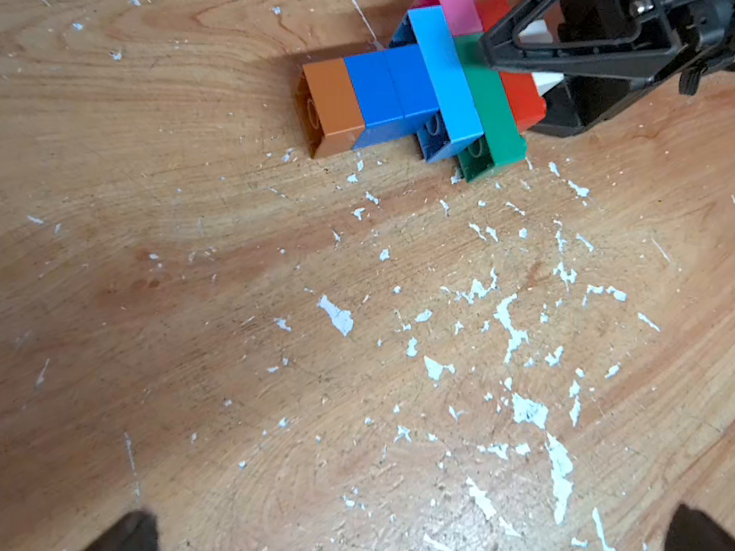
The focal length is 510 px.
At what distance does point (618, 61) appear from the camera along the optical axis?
226mm

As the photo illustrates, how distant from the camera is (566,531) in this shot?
0.26 meters

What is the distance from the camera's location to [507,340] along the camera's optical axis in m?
0.27

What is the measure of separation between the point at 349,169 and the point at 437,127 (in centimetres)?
4.9

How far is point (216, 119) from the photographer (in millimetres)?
236

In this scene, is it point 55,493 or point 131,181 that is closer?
point 55,493

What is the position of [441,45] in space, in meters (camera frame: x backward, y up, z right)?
(-0.251, 0.110, 0.039)

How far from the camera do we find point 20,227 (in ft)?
0.66

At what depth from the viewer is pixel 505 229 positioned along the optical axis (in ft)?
0.93

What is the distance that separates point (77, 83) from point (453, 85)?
167 mm

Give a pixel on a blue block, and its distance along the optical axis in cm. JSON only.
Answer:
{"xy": [426, 80], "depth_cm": 24.5}

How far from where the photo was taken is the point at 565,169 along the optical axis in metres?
0.31

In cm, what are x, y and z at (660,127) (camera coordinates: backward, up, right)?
(-36.0, 10.4, 22.0)

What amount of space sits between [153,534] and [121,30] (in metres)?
0.21

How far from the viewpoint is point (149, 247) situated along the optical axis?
21.5cm

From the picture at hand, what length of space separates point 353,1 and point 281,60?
0.06 meters

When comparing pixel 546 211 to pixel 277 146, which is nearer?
pixel 277 146

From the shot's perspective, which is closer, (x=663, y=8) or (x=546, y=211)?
(x=663, y=8)
